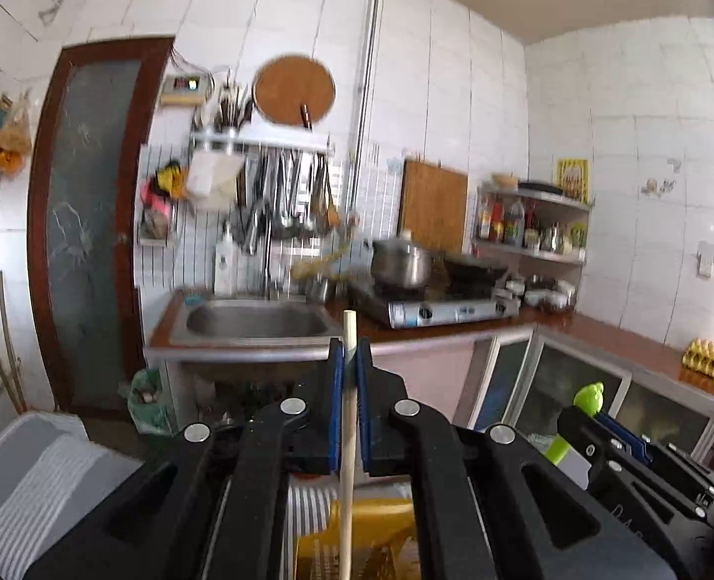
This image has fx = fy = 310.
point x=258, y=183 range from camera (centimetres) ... 112.9
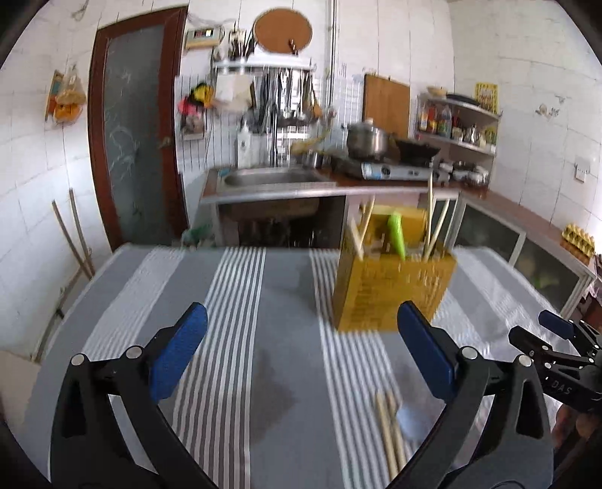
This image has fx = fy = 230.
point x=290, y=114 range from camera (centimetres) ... 117.8
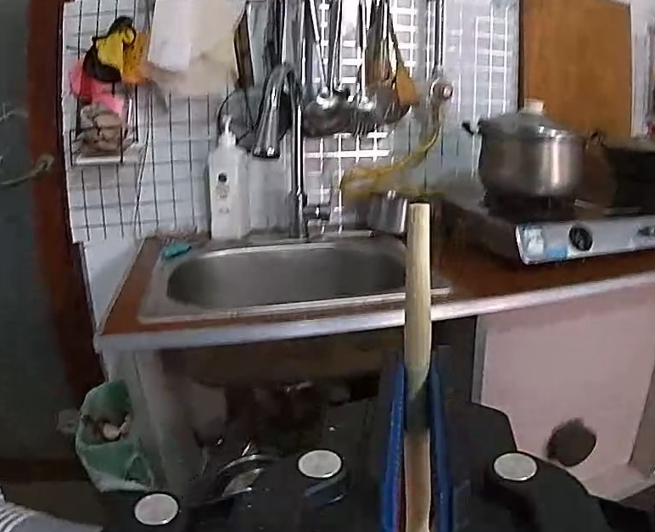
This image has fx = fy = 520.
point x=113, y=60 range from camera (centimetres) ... 93.8
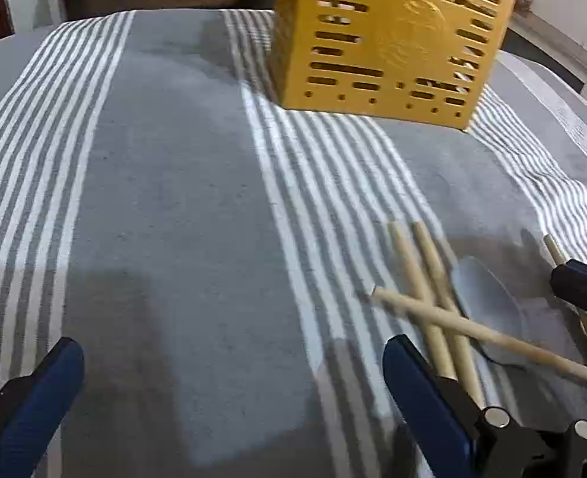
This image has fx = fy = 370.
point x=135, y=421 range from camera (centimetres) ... 10.1
